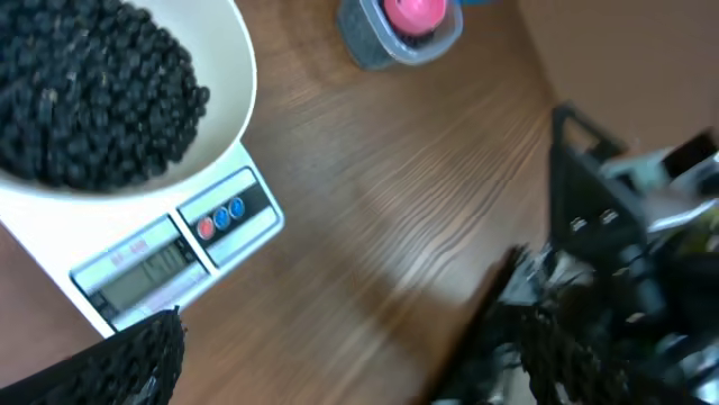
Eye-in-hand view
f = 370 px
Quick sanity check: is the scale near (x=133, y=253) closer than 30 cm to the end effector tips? yes
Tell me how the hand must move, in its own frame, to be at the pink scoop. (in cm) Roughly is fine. right by 6 cm, up by 8 cm and forward by 40 cm
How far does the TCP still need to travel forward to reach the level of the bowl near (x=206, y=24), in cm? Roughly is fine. approximately 19 cm
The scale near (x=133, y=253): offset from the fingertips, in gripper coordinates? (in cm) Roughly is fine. left by 15 cm, down by 6 cm and forward by 13 cm
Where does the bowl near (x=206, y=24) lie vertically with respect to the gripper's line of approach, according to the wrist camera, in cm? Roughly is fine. up by 7 cm
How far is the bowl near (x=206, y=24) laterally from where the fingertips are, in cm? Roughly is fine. left by 10 cm
